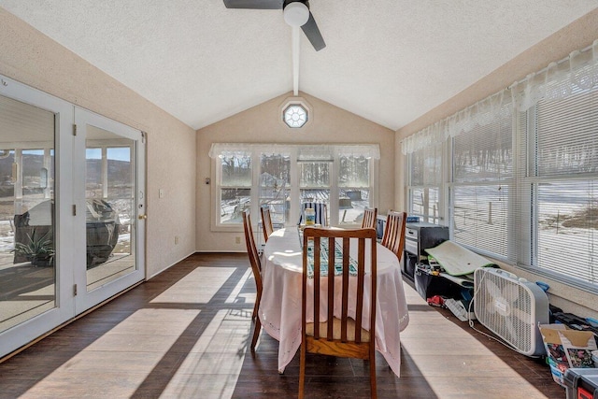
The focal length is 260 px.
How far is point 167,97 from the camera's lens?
3438mm

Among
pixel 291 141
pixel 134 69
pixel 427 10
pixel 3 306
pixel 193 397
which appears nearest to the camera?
pixel 193 397

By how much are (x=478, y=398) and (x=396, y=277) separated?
81 centimetres

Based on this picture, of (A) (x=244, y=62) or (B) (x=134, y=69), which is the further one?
(A) (x=244, y=62)

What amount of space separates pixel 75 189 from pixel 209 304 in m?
1.64

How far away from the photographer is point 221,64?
10.4 feet

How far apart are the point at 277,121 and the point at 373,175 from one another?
2097 millimetres

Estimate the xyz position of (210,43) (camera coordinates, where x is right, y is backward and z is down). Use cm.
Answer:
(-94, -271, -165)

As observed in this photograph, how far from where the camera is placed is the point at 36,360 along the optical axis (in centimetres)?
177

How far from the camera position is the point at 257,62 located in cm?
334

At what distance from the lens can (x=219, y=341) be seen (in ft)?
6.61

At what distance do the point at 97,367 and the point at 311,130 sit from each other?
4280mm

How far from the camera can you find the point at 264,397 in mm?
1478

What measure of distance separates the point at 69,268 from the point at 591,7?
4.42m

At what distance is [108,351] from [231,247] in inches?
119

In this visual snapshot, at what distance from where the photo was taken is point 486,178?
8.96ft

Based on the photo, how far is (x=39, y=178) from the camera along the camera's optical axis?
2014 millimetres

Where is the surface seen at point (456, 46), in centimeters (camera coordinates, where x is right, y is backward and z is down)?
(148, -241, -144)

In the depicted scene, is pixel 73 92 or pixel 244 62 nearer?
pixel 73 92

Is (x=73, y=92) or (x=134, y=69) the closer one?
(x=73, y=92)

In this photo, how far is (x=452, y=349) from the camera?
1941 mm

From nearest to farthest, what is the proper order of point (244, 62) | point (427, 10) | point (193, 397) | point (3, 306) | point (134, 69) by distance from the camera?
point (193, 397), point (3, 306), point (427, 10), point (134, 69), point (244, 62)

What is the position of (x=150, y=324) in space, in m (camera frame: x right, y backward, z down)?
(-1.31, -2.26, 1.10)
